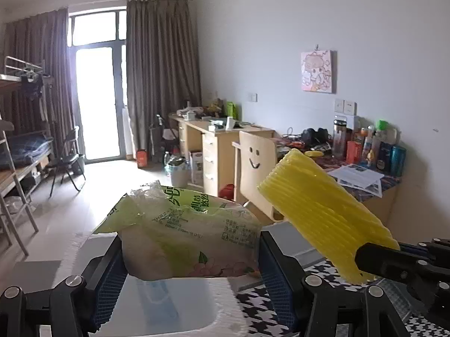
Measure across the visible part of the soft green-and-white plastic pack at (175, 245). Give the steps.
Real size ~ 4.7 cm
Edge pixels: (172, 278), (182, 188)
Apparent size = sqrt((182 - 172)**2 + (278 - 188)**2) = 91 px
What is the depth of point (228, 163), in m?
1.866
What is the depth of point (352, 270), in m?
0.121
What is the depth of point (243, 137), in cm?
129.0
